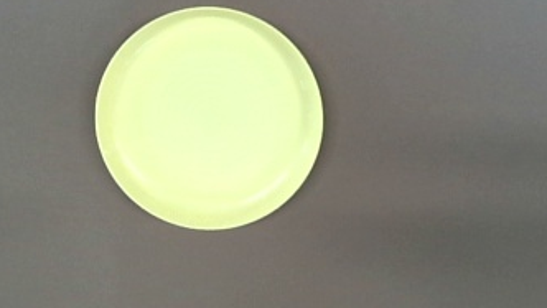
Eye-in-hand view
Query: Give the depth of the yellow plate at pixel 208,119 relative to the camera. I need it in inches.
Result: 20.7
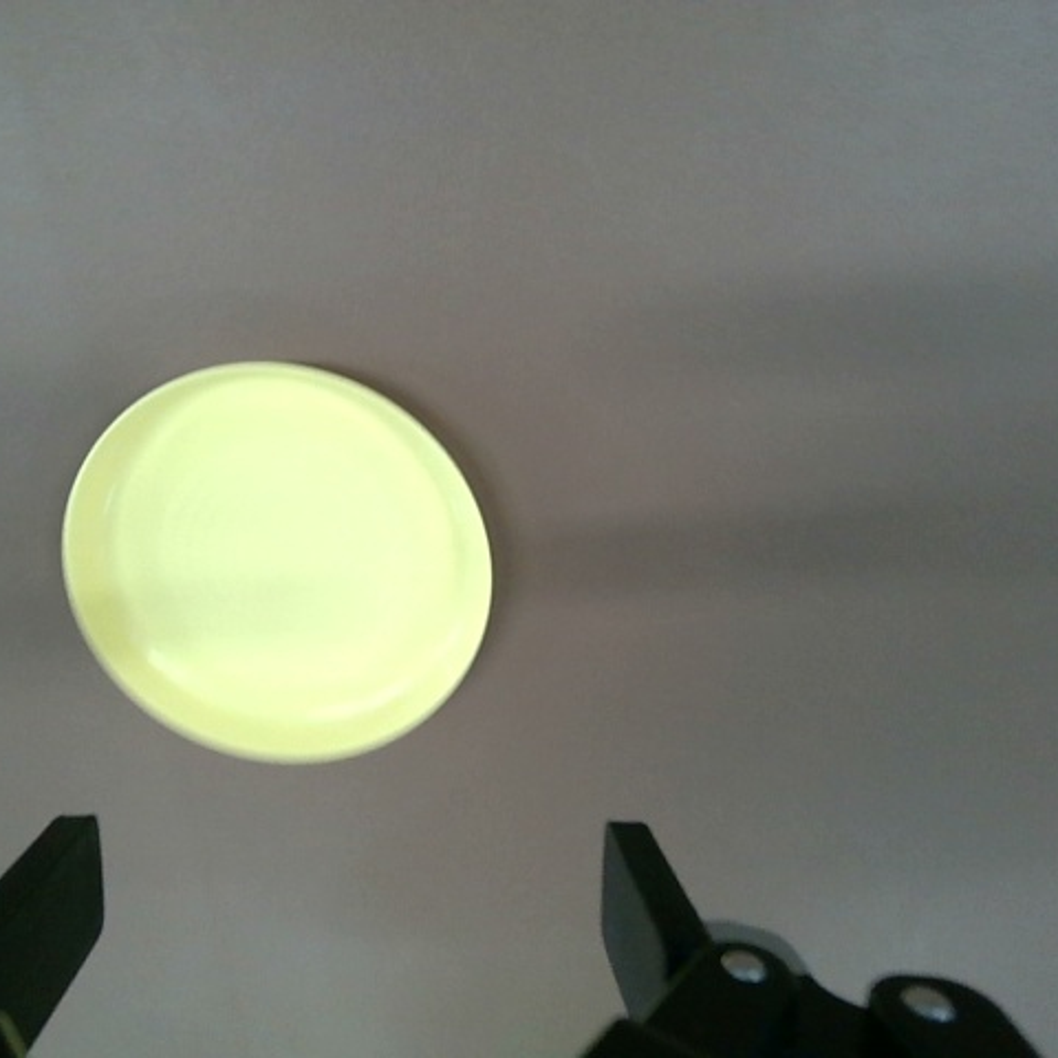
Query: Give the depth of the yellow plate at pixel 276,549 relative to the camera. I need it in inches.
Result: 14.7
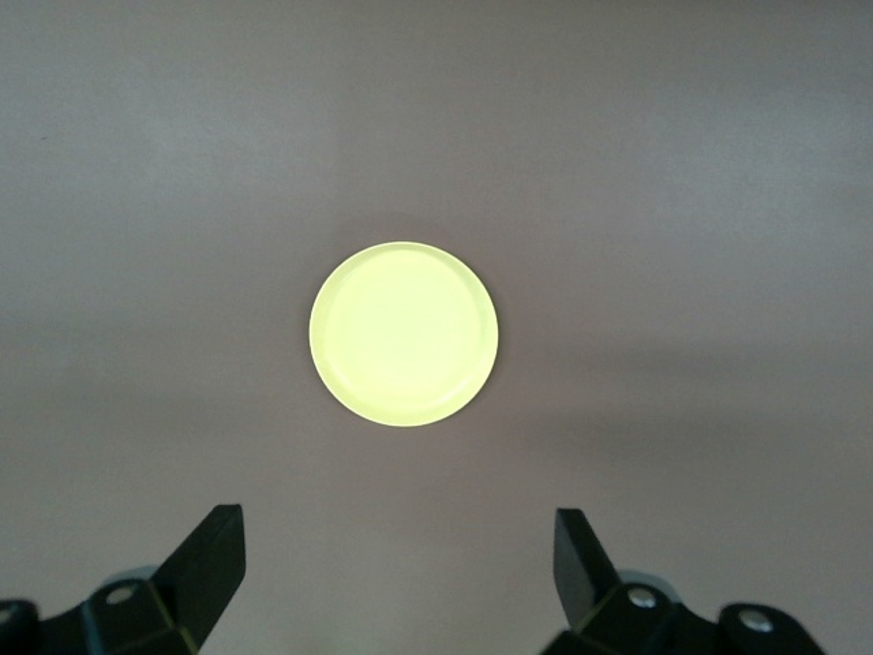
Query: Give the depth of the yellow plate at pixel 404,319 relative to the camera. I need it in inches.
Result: 20.6
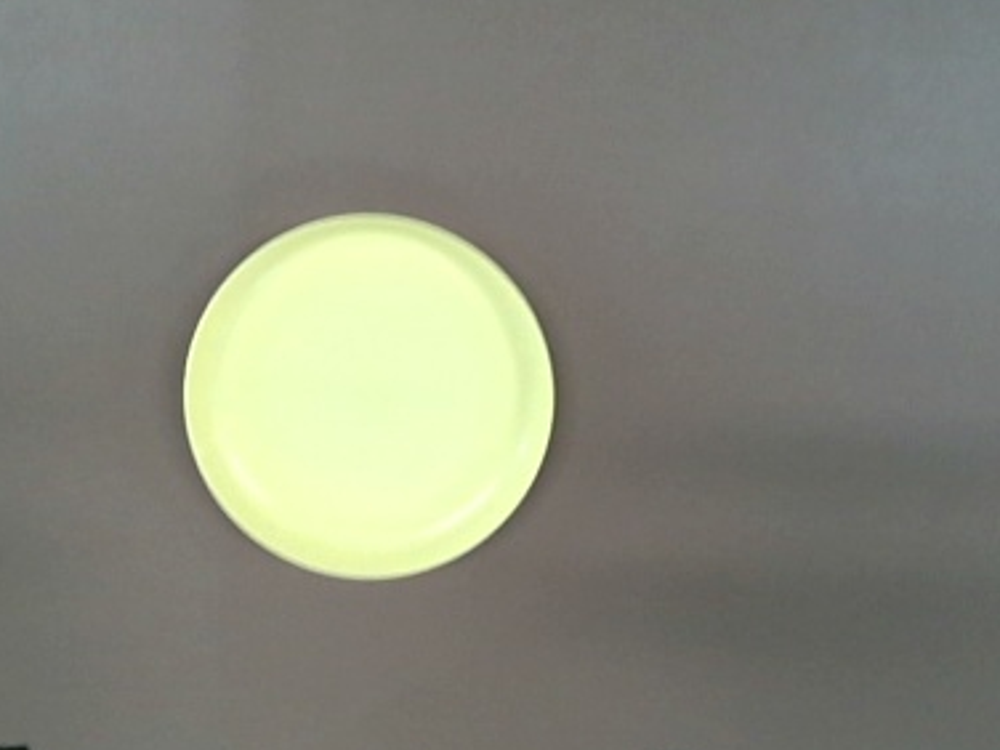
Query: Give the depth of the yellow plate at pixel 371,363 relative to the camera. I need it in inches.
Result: 20.5
